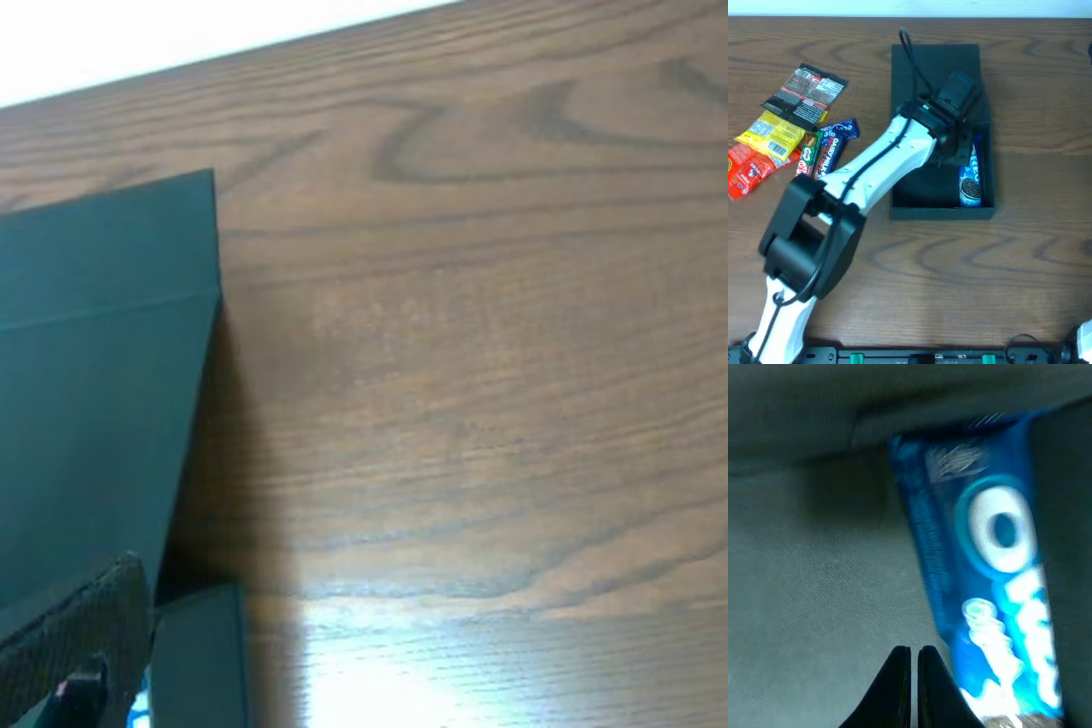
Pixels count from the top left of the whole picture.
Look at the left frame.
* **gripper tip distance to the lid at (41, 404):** 36 cm
